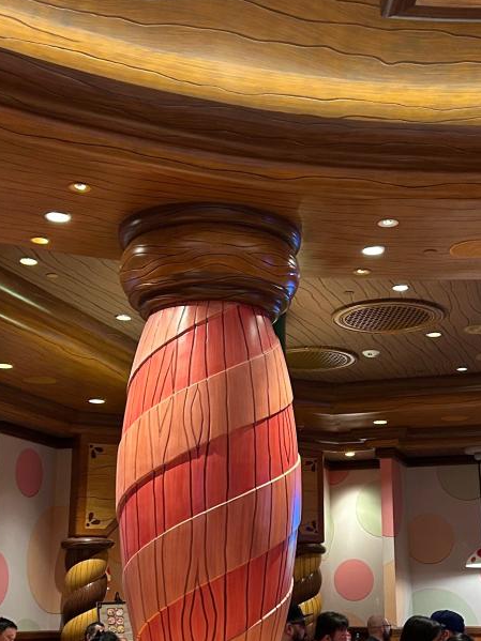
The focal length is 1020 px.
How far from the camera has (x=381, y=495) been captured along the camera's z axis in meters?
12.1

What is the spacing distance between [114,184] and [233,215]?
656 mm

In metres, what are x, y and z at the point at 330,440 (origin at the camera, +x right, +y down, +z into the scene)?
(1.05, 1.39, 11.72)

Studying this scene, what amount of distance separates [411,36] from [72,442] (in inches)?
280

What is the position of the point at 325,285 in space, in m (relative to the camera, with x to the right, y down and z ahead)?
(0.65, -0.27, 7.76)

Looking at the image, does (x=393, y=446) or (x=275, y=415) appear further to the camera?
(x=393, y=446)

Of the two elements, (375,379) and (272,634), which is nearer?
(272,634)

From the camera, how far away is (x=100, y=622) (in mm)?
10293

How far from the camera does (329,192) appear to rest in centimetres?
537

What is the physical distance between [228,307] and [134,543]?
130 centimetres

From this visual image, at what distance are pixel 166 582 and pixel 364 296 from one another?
366 cm

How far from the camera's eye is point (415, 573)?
491 inches

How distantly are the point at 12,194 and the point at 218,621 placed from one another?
8.13ft

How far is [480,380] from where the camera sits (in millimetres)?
10455

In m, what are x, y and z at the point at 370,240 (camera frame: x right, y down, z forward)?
(0.78, -0.48, 6.12)

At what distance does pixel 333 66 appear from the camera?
17.2 feet

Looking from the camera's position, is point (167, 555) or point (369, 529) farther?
point (369, 529)

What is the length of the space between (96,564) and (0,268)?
4121 mm

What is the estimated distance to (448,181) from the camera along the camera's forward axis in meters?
5.24

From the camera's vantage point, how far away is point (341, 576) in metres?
12.0

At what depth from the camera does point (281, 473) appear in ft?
17.0
